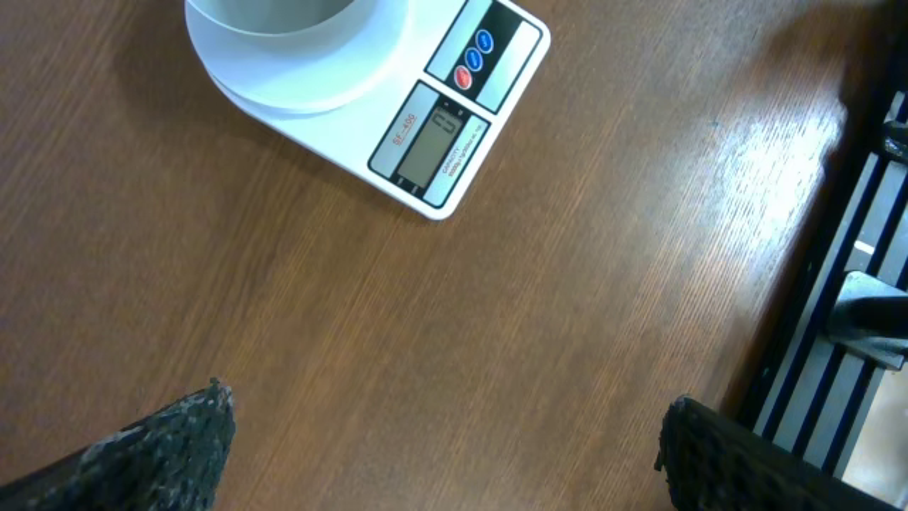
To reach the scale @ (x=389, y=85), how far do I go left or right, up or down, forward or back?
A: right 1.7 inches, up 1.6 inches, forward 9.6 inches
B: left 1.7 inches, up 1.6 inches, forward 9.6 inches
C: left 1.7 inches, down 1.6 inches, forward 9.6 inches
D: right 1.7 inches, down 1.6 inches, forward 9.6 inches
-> B
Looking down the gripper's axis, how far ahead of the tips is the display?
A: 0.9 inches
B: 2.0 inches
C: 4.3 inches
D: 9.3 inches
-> D
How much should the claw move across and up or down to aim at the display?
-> Left 0.3 inches, up 0.6 inches.
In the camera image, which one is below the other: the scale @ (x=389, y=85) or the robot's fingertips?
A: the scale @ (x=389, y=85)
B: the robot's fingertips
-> B
